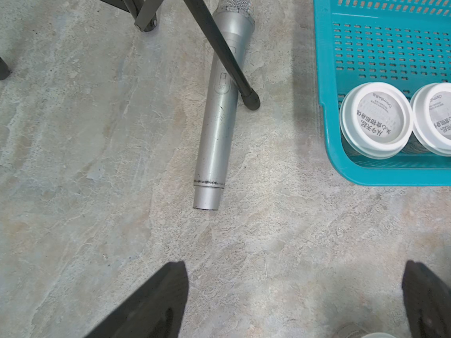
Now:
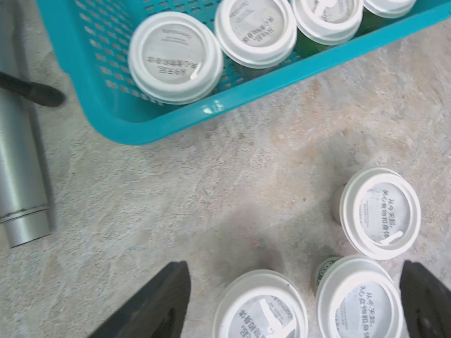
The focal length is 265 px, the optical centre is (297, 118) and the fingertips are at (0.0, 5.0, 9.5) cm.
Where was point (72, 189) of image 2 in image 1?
[239, 179]
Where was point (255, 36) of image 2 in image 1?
[442, 127]
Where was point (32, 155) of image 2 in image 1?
[228, 141]
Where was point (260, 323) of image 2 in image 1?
out of view
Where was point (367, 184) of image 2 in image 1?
out of view
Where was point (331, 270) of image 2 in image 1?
out of view
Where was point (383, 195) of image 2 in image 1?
out of view
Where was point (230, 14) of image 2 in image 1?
[429, 101]
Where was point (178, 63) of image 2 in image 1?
[377, 124]
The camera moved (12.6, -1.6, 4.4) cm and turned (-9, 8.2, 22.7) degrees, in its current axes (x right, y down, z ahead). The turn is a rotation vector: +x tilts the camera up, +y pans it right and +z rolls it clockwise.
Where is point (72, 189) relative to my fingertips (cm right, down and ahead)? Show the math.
Match in image 1: (239, 179)
Lens distortion: small
Without the rotation = (239, 179) rotated by (9, -8.2, -22.7) degrees = (222, 164)
Parallax in x = 222 - 72 = 150 px
Pixels from centre = 222 - 297 = -75 px
Depth = (focal length * move right - pixels from centre * move ahead) / parallax = (265 * 12.6 - (-75) * 4.4) / 150 = (3339 - (-330)) / 150 = 3669 / 150 = 24.5 cm
Right of the camera ~ -20.8 cm
Down from the camera ~ 6.1 cm
From the fingertips = (right, down, depth) - fingertips = (-20.8, 6.1, 24.5) - (0.0, 5.0, 9.5) = (-20.8, 1.1, 15.0) cm
Between the fingers? no
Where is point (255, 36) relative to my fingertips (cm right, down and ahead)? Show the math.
Match in image 1: (442, 127)
Lens distortion: small
Without the rotation = (442, 127) rotated by (9, -8.2, -22.7) degrees = (384, 40)
Parallax in x = 384 - 255 = 129 px
Pixels from centre = 384 - 297 = 87 px
Depth = (focal length * move right - pixels from centre * move ahead) / parallax = (265 * 12.6 - 87 * 4.4) / 129 = (3339 - 382.8) / 129 = 2956.2 / 129 = 22.9 cm
Right of the camera ~ -3.6 cm
Down from the camera ~ -6.7 cm
From the fingertips = (right, down, depth) - fingertips = (-3.6, -6.7, 22.9) - (0.0, 5.0, 9.5) = (-3.6, -11.7, 13.4) cm
Between the fingers? no
